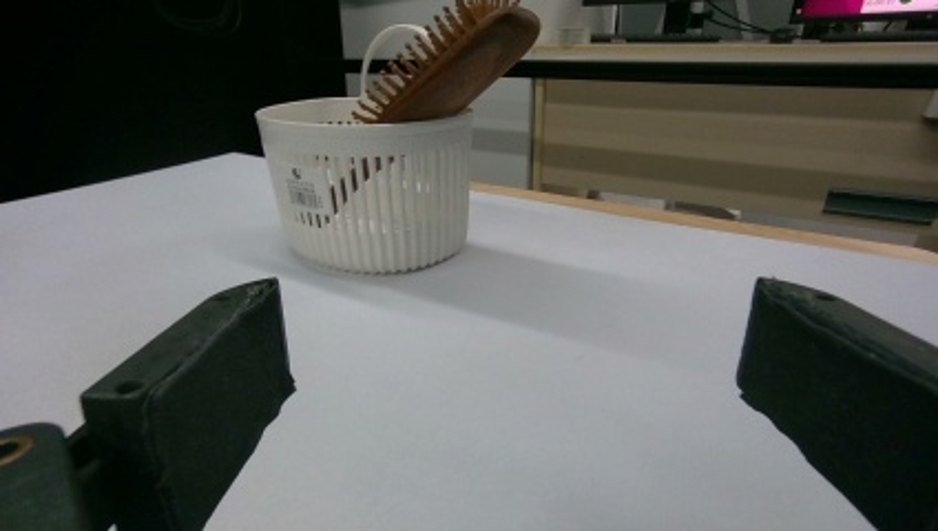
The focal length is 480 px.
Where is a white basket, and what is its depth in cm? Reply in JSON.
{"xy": [370, 180], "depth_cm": 29.6}
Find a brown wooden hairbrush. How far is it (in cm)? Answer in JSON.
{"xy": [432, 82], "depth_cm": 26.7}
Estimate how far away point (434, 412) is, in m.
0.208
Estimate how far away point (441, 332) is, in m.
0.264
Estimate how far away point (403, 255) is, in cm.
32.2
